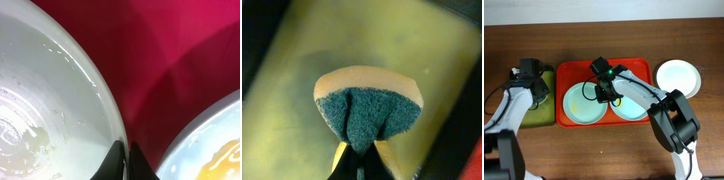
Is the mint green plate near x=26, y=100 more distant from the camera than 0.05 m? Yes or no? Yes
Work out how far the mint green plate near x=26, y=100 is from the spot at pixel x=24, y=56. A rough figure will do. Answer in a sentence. The real-world distance between the mint green plate near x=26, y=100 and the spot at pixel x=24, y=56 is approximately 0.03 m.
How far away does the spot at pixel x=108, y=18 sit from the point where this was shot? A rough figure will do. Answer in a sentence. In this image, the depth of the spot at pixel x=108, y=18 is roughly 0.08 m.
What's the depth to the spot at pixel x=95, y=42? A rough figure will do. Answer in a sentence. The spot at pixel x=95, y=42 is at a depth of 0.09 m.
